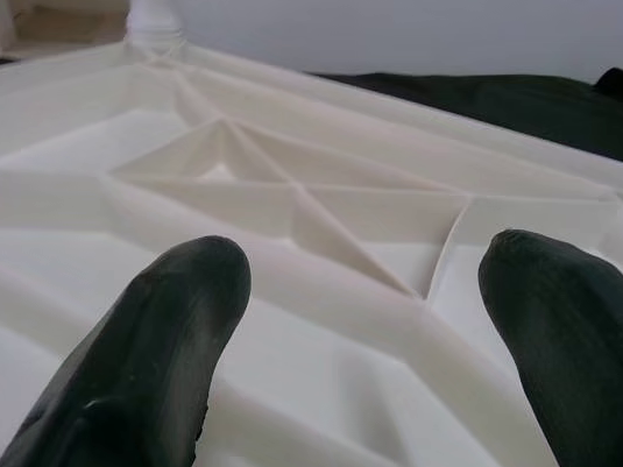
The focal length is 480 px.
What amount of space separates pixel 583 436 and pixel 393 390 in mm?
101

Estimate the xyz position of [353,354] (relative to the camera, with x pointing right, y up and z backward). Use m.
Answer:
(0.015, -0.044, -0.174)

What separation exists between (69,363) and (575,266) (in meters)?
0.074

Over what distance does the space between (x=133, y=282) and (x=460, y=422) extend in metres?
0.122

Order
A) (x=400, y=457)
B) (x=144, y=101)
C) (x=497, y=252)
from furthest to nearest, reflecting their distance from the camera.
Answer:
(x=144, y=101)
(x=400, y=457)
(x=497, y=252)

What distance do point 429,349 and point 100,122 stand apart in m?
0.256

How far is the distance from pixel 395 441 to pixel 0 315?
0.136 m

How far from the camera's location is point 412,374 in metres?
0.170

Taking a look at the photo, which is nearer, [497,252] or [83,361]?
[83,361]

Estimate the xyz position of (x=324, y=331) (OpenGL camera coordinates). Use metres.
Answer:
(0.005, -0.037, -0.180)

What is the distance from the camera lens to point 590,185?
242 millimetres

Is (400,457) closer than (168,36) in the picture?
Yes

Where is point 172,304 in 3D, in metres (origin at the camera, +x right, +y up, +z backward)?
(-0.020, -0.010, -0.069)

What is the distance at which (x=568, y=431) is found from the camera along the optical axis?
6.9cm

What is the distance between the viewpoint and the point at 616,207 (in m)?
0.228

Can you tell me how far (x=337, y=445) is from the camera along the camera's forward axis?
0.447 ft

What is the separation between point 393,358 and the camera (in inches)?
6.88

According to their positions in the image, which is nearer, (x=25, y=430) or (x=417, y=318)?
(x=25, y=430)

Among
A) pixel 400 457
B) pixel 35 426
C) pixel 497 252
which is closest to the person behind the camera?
pixel 35 426

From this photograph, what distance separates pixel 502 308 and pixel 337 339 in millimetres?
95

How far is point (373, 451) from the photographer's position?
0.455 ft

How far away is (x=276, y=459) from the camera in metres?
0.132

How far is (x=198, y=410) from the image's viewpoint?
0.250 ft
